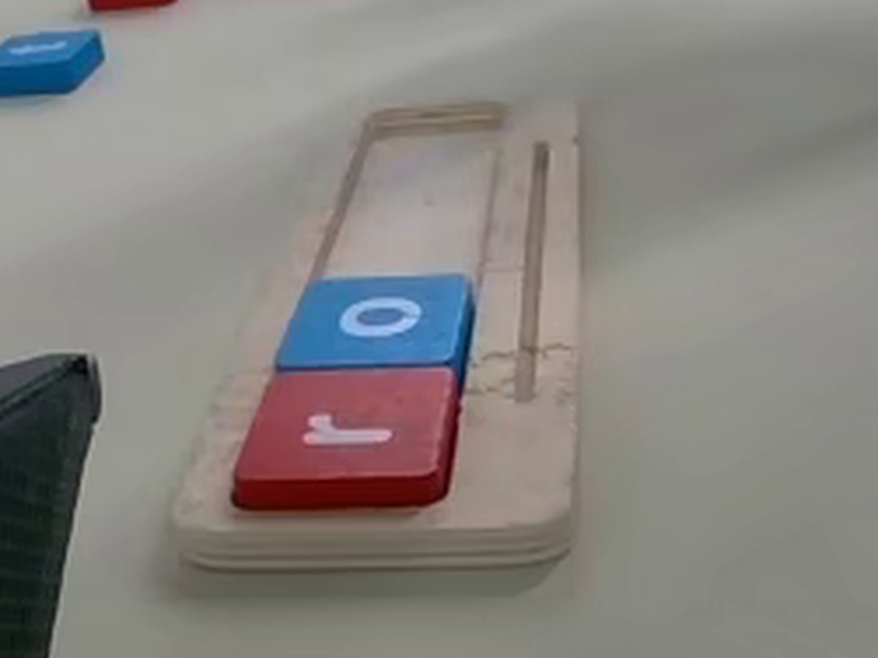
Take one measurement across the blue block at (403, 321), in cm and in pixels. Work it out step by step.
True size ≈ 3.2 cm
Edge pixels: (292, 320), (471, 323)
Size in the image = sqrt((471 - 292)^2 + (323 - 320)^2) = 179 px
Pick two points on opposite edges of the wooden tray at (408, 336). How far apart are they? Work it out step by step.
True size ≈ 6.1 cm
Edge pixels: (246, 336), (578, 336)
Size in the image = 578 - 246 = 332 px
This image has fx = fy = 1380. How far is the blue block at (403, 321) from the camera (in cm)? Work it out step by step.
Distance from the camera = focal length * true size / size in the image = 1380 * 3.2 / 179 = 24.7 cm
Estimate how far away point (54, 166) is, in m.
0.36
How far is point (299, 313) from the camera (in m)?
0.25
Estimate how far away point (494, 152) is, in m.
0.32
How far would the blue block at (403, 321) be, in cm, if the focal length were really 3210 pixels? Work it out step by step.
Distance from the camera = focal length * true size / size in the image = 3210 * 3.2 / 179 = 57.4 cm
